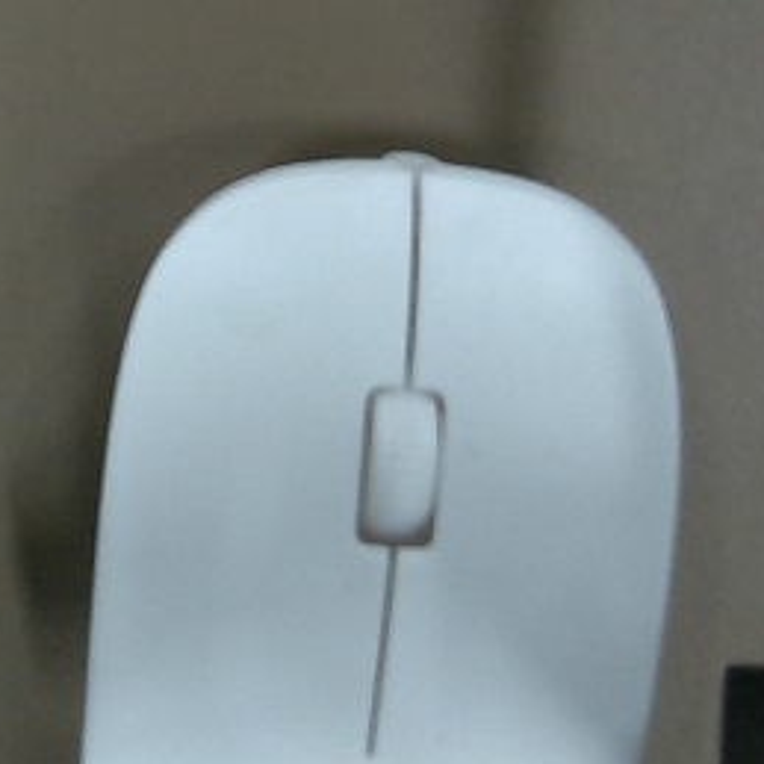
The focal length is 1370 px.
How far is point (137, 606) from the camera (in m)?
0.152
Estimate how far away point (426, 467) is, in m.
0.146
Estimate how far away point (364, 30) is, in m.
0.144
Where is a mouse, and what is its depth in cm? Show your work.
Position in the image: (387, 505)
Opposite edges: (97, 527), (671, 558)
Span in the image = √((671 - 97)² + (558 - 527)²) = 575 px
Actual span ≈ 6.3 cm
Depth = focal length · actual span / span in the image = 1370 · 6.3 / 575 = 15.0 cm
